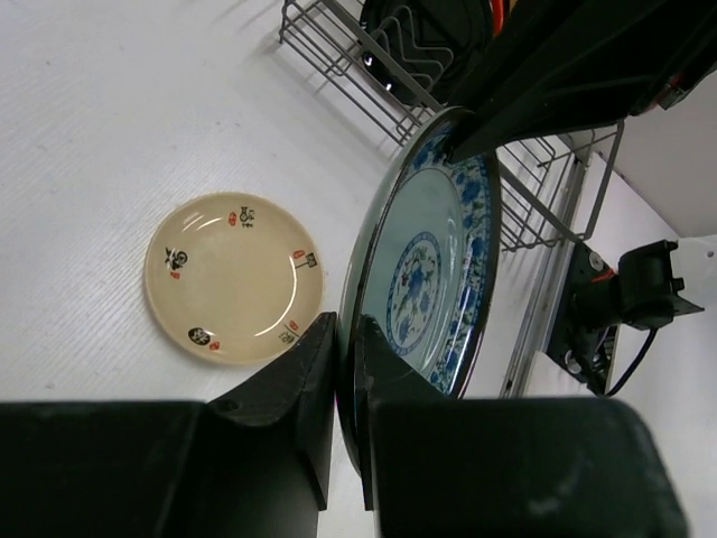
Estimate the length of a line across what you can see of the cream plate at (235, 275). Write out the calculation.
Actual size ≈ 14.9 cm
Opposite edges: (176, 341), (288, 214)
Apparent size = √((288 - 176)² + (341 - 214)²) = 169 px
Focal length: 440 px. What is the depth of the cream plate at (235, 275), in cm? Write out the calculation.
Distance from the camera = focal length · actual size / apparent size = 440 · 14.9 / 169 = 38.8 cm
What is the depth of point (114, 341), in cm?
32.6
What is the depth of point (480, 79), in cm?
16.8
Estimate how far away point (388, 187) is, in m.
0.132
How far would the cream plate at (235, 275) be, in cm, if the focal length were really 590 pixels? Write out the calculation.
Distance from the camera = focal length · actual size / apparent size = 590 · 14.9 / 169 = 52.0 cm
